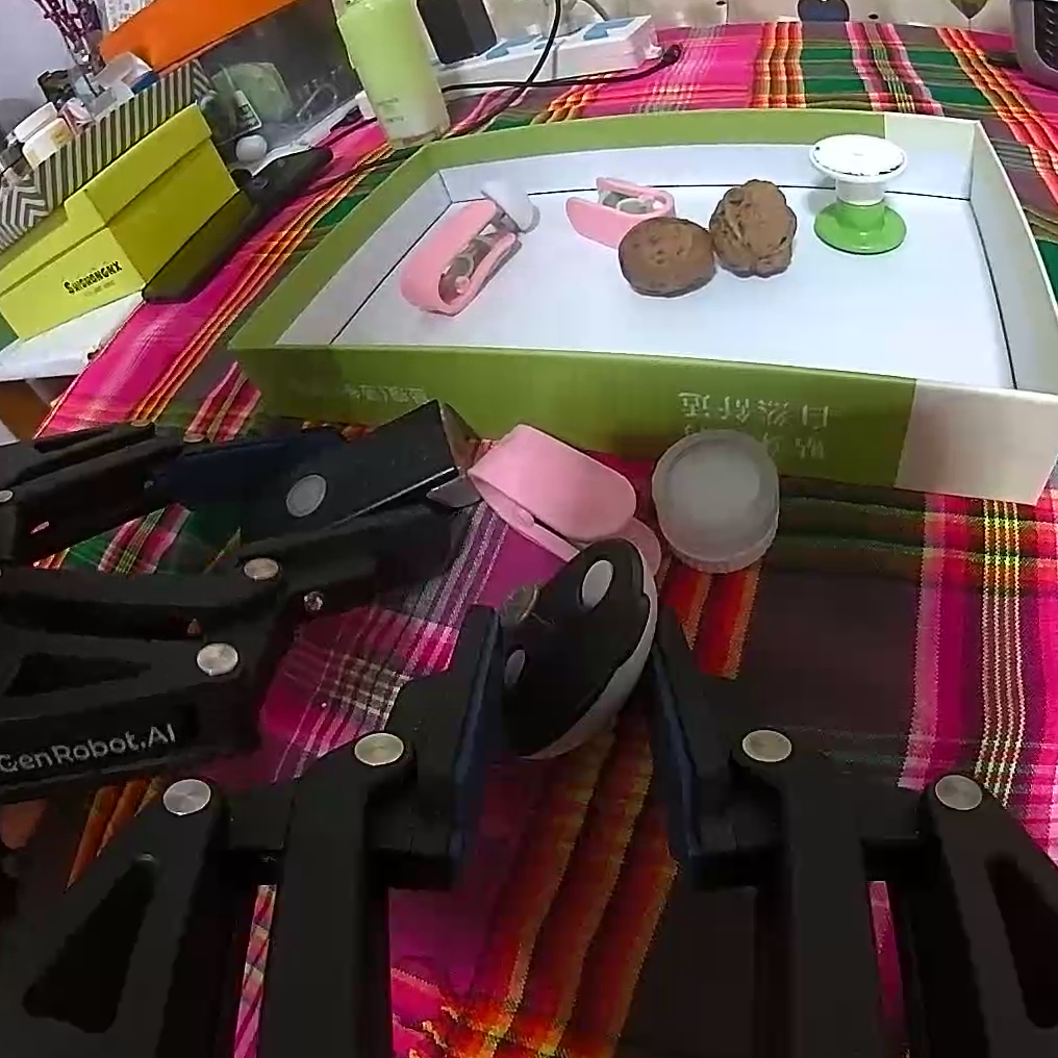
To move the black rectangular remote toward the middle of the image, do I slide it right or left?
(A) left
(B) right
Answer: (B)
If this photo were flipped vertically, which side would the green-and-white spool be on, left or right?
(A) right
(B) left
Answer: (A)
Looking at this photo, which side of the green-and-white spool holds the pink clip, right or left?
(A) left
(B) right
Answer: (A)
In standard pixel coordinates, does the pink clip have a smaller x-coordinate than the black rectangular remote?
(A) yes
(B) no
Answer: (B)
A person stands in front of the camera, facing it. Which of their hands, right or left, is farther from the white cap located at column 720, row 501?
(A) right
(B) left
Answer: (A)
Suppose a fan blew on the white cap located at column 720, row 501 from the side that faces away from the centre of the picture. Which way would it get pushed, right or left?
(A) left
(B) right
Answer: (A)
